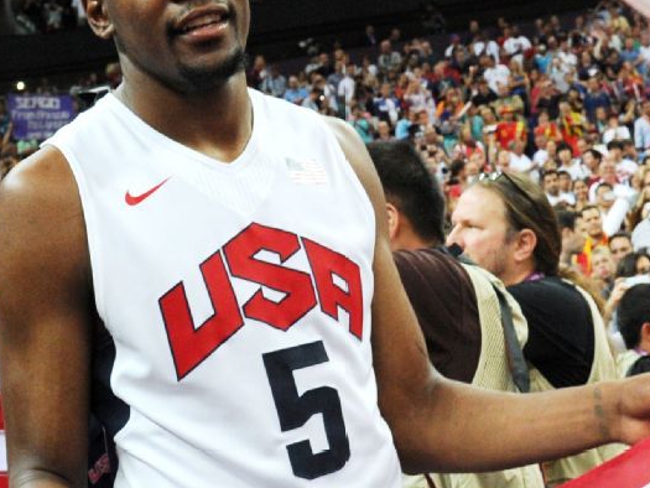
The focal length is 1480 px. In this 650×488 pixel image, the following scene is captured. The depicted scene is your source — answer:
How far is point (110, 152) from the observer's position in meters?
2.15

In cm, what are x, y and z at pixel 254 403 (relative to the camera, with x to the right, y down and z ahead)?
(-9, 21, 202)

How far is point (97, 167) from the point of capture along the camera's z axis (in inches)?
83.7

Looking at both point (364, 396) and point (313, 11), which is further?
point (313, 11)

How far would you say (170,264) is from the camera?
2.05m

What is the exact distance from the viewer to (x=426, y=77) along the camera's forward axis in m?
25.7

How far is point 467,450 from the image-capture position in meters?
2.28

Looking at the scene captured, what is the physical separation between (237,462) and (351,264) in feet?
1.19

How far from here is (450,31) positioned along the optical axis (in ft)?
97.0

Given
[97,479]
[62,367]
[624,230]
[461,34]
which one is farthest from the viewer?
[461,34]

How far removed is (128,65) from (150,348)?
453mm

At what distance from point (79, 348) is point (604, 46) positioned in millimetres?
22232

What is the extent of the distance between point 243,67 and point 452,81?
23.1 m

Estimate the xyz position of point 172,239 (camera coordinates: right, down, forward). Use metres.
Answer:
(-0.21, -0.01, 2.07)

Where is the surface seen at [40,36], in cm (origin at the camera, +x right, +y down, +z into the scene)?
(-551, -405, 2988)

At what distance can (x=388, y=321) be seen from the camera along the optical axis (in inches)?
91.8

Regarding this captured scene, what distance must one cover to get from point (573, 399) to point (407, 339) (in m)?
0.30

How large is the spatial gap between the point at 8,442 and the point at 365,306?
54 cm

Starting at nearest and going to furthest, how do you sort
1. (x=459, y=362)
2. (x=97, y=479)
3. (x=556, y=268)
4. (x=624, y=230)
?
(x=97, y=479) < (x=459, y=362) < (x=556, y=268) < (x=624, y=230)

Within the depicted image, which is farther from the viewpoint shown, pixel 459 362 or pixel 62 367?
pixel 459 362

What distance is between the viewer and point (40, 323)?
81.0 inches

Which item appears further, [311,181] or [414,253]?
[414,253]

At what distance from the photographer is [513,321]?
3.92 meters
